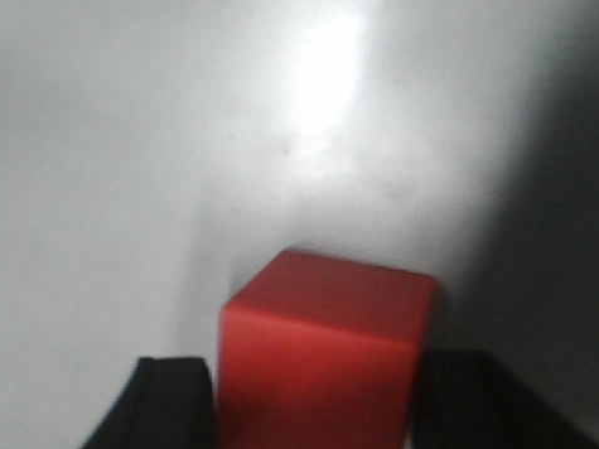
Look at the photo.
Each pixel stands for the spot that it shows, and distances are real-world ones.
Measure the spot at (309, 313) to the spot at (521, 146), straight line.
Answer: Approximately 2 inches
depth from camera for the spot at (293, 366)
Answer: Approximately 4 inches
Let me know the depth of the spot at (395, 430).
Answer: Approximately 4 inches
How far are the spot at (293, 366) and the spot at (551, 379) from each other?
Answer: Approximately 2 inches
What depth does the camera see the spot at (309, 313) at?
Answer: Approximately 4 inches
What's the distance to the spot at (29, 102) from the camera position?
Answer: Approximately 6 inches
